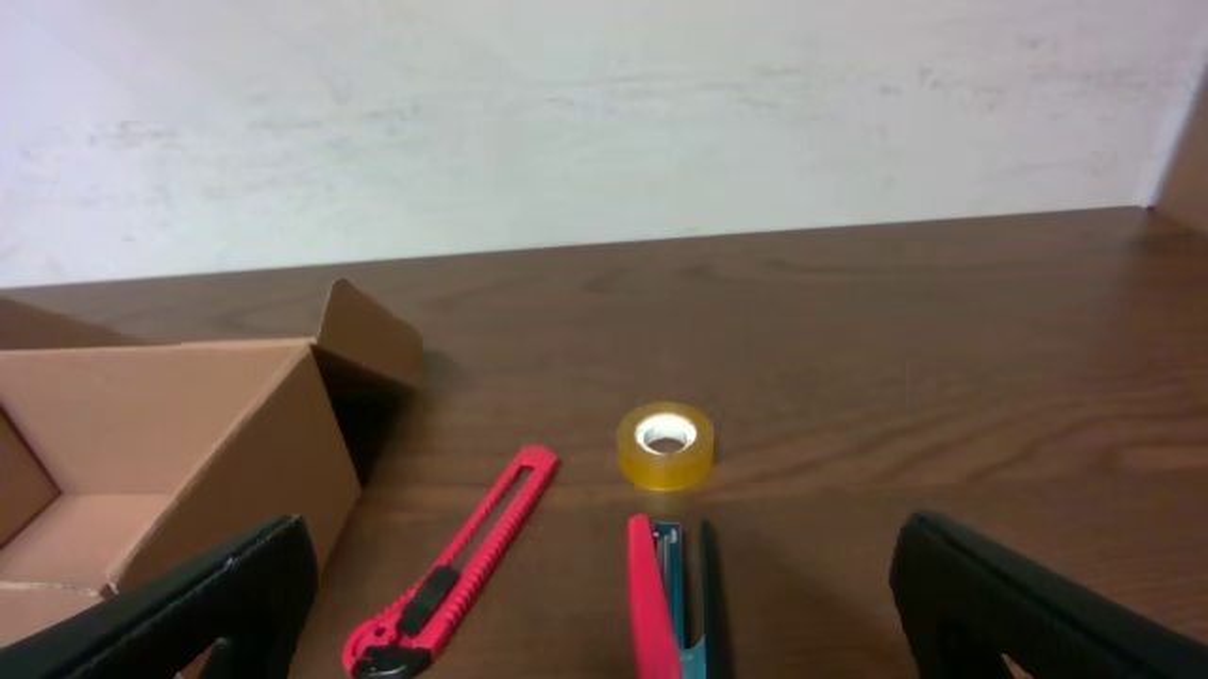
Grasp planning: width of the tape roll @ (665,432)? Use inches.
Around 2.0 inches, I'd say.
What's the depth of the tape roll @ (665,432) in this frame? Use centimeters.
The camera is 35.7 centimeters from the tape roll @ (665,432).
